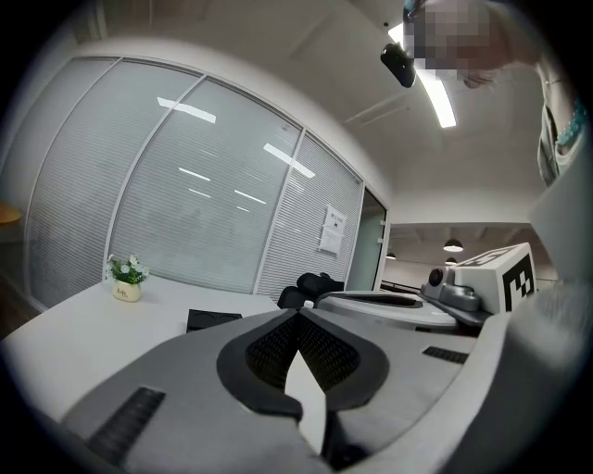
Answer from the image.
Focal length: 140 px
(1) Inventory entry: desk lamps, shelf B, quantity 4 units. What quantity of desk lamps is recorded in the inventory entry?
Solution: 4 units
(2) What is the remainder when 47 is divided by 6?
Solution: The remainder is 5, because 6 times 7 is 42.
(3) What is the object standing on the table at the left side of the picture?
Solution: It is a small potted plant with white flowers.
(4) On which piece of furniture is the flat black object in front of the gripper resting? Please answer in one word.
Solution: Table
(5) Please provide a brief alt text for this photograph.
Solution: A fisheye view from a gripper shows a white table in an office with glass partitions.
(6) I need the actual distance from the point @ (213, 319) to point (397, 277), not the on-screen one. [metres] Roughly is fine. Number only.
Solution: 6.5
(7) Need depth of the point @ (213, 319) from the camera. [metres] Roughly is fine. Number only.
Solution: 0.4
